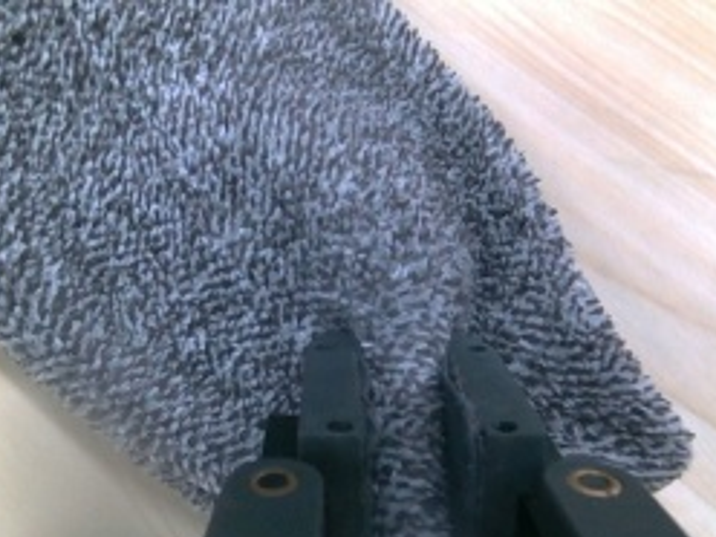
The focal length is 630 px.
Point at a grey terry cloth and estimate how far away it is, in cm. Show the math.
Location: (180, 180)
Edges: (85, 415), (454, 78)
Apparent size = √((454 - 85)² + (415 - 78)²) = 500 px
Actual size ≈ 8.4 cm
Distance from the camera = focal length · actual size / apparent size = 630 · 8.4 / 500 = 10.6 cm
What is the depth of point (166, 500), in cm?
13.2
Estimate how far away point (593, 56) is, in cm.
16.3
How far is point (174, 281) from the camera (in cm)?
9.5
